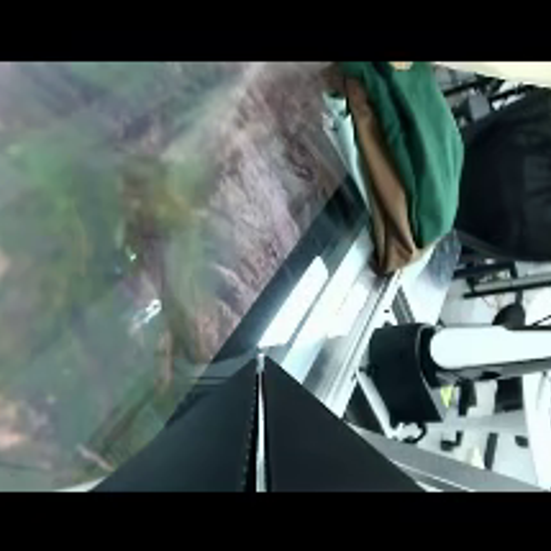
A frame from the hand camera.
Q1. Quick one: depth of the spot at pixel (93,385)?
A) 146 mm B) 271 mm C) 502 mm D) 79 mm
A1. C

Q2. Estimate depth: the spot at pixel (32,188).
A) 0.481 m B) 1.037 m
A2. A

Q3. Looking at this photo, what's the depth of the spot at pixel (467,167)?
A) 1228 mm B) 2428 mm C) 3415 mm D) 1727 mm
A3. D

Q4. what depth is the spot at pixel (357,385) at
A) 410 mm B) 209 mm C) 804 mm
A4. C

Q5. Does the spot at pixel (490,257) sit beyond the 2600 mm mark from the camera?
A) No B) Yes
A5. A

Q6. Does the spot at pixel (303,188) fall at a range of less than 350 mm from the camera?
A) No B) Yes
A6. A

